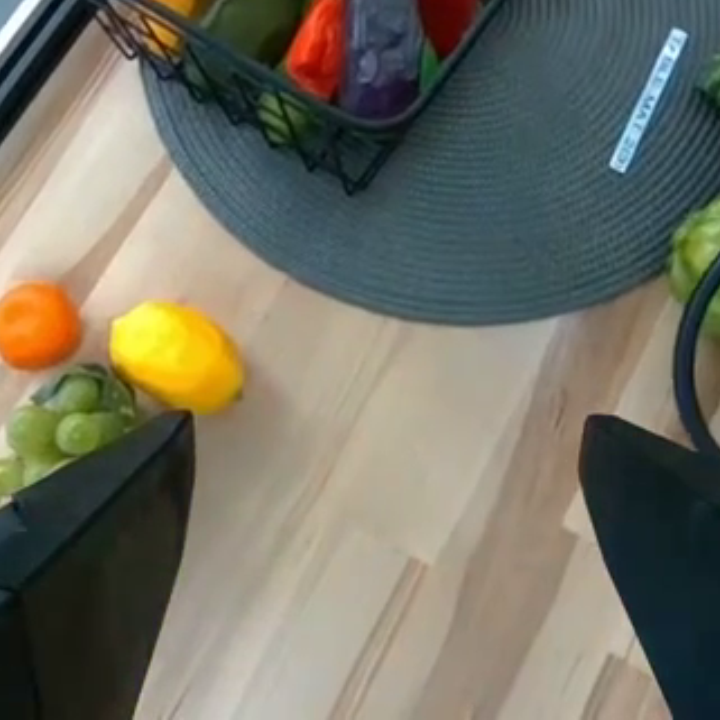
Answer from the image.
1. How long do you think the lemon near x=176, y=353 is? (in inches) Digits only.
2.7
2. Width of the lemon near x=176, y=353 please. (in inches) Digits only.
1.8
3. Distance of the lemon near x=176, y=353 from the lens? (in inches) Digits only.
13.0
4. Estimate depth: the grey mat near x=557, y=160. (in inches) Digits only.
15.5
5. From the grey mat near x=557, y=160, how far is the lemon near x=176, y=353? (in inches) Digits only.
8.9
